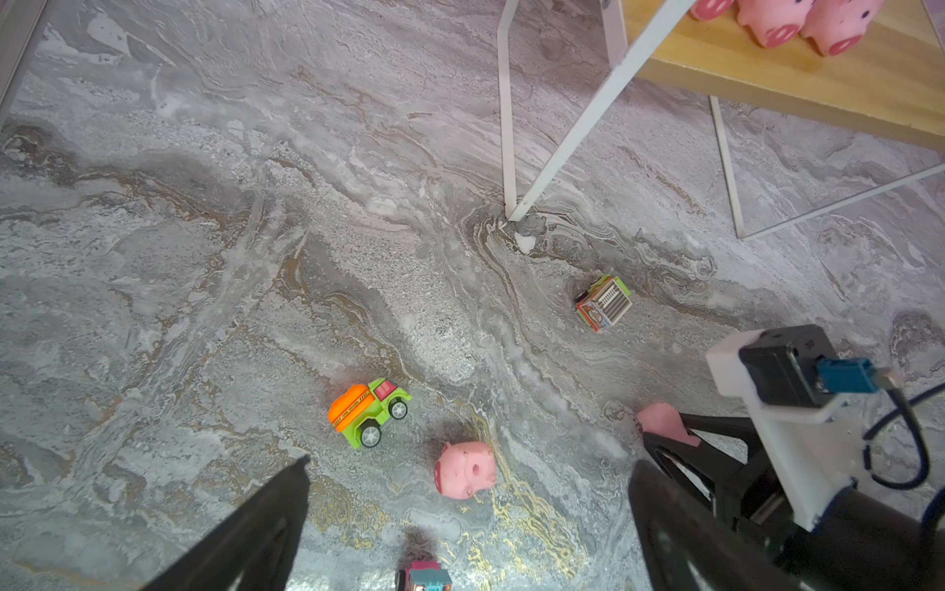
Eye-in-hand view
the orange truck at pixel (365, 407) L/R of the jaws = left
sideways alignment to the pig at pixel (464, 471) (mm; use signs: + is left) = 3
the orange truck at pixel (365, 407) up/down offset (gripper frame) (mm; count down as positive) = 75
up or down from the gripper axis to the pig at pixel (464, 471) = down
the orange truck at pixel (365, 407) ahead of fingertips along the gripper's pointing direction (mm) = 100
